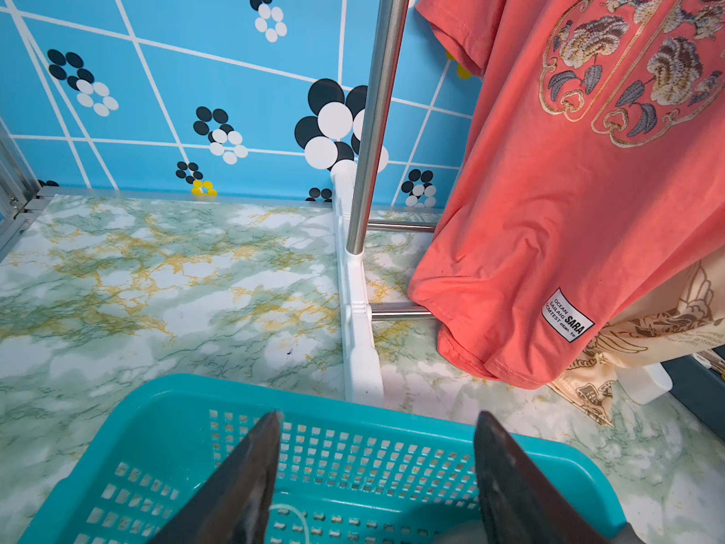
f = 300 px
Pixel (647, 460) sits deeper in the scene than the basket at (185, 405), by 5.4 inches.
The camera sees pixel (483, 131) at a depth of 14.5 inches.
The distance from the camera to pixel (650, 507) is 12.8 inches.
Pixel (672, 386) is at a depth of 15.0 inches.
